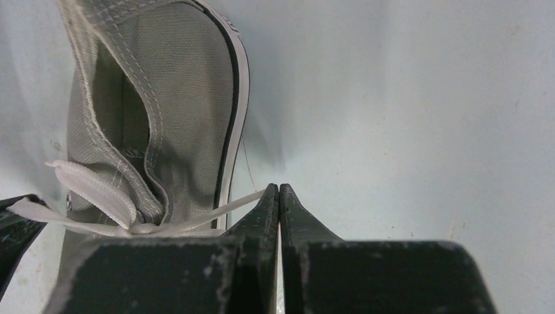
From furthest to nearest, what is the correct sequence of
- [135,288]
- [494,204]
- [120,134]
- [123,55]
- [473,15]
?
[494,204]
[473,15]
[120,134]
[123,55]
[135,288]

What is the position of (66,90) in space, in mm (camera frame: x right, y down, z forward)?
(-120, -38, 160)

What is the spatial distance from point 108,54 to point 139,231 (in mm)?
72

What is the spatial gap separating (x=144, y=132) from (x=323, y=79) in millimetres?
93

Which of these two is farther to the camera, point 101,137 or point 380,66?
point 380,66

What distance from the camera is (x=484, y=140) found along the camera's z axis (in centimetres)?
15.5

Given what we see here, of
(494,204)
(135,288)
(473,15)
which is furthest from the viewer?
(494,204)

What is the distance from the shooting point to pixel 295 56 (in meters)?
0.150

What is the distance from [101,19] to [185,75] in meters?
0.032

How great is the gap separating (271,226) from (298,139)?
7.8 cm

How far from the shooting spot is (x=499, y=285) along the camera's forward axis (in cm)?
17.7

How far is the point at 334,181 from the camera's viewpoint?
0.543ft

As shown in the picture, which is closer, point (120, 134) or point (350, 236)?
point (120, 134)

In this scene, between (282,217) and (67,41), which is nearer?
(282,217)

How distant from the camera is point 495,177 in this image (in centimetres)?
16.0

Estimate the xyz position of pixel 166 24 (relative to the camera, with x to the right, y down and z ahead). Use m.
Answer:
(-0.040, -0.048, 0.102)

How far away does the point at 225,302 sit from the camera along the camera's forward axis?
0.104 ft

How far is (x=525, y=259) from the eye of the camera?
17.1cm

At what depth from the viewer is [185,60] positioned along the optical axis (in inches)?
4.34

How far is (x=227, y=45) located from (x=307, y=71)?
0.156 feet

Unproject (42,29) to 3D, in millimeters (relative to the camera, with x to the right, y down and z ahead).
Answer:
(-128, -69, 153)

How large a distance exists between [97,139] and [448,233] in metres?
0.192

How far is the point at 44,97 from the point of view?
0.162 metres
